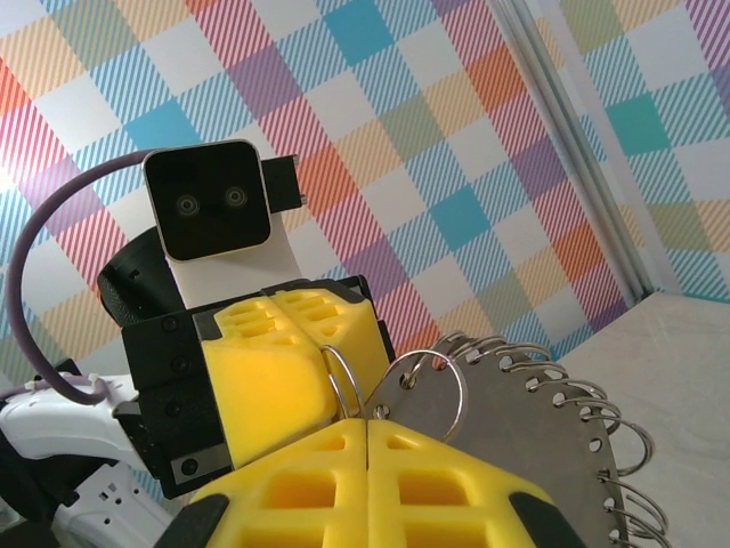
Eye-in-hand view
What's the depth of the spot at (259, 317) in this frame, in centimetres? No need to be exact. Maybe 14 centimetres.
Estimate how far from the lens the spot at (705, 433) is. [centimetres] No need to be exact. Its depth is about 51 centimetres.
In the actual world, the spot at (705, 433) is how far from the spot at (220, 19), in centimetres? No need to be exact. approx 85 centimetres
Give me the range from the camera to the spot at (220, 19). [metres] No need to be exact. Its depth is about 0.67 metres.
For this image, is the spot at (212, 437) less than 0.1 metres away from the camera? no
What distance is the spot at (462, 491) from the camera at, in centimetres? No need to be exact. Somewhere near 7 centimetres.
